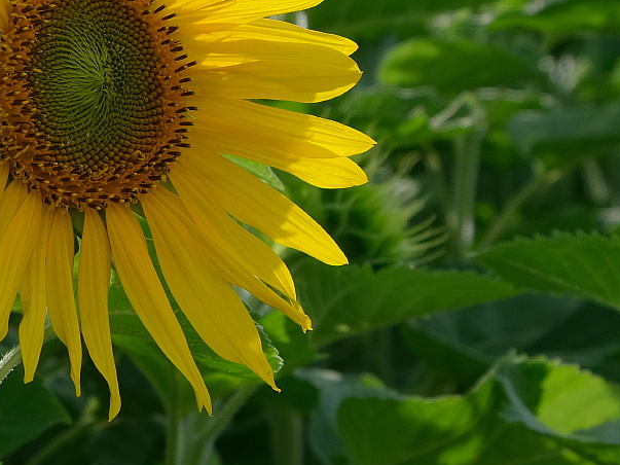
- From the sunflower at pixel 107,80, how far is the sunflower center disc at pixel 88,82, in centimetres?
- 0.7 cm
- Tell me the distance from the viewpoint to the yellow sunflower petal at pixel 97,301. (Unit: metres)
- 0.558 m
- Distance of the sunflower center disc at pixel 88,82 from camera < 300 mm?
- no
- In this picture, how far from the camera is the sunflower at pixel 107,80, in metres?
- 0.590 m
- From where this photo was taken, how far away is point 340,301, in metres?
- 0.682 m
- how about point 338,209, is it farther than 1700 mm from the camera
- no
